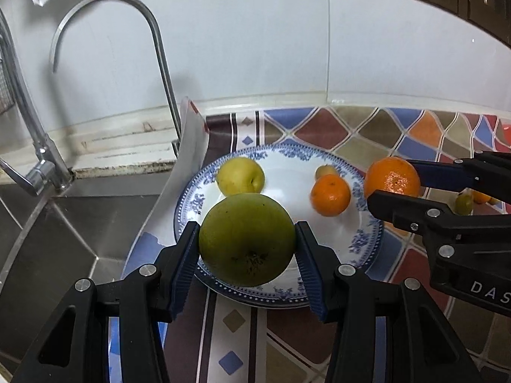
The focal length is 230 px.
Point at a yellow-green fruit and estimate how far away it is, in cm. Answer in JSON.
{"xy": [240, 176], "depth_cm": 22.8}
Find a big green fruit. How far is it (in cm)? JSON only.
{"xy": [247, 239], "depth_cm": 9.4}
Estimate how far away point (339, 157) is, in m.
0.282
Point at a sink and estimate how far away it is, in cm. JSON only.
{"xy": [61, 231], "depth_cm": 25.7}
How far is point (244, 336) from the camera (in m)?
0.140
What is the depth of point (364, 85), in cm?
33.3
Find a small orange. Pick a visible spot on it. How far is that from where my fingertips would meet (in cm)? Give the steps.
Where the fingertips would meet: at (246, 227), depth: about 13.1 cm
Small orange: at (330, 195), depth: about 20.9 cm
Ahead = object depth - fingertip depth = 20.9 - 13.1 = 7.8 cm
Right of the fingertips: about 8.1 cm
Down from the fingertips: about -0.9 cm
Distance = sqrt(ahead^2 + right^2 + down^2) = sqrt(7.8^2 + 8.1^2 + (-0.9)^2) = 11.3 cm
